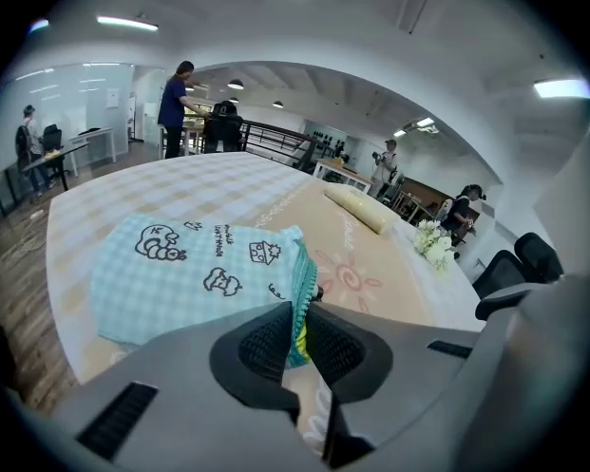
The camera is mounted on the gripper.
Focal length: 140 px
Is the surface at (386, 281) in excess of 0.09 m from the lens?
yes

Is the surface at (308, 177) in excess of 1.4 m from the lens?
no

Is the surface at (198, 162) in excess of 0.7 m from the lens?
no

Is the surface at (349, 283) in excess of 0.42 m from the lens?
no

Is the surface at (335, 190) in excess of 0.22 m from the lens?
yes

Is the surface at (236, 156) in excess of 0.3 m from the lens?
yes

